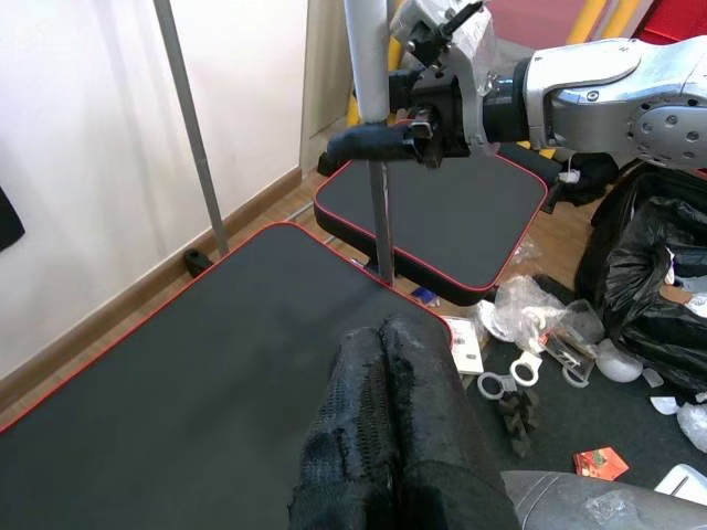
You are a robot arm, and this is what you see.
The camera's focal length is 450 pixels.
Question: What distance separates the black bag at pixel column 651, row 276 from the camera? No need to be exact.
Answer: Approximately 0.96 m.

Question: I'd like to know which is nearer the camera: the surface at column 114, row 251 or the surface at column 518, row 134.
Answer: The surface at column 518, row 134.

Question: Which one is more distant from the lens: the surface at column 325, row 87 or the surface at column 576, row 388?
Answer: The surface at column 325, row 87.

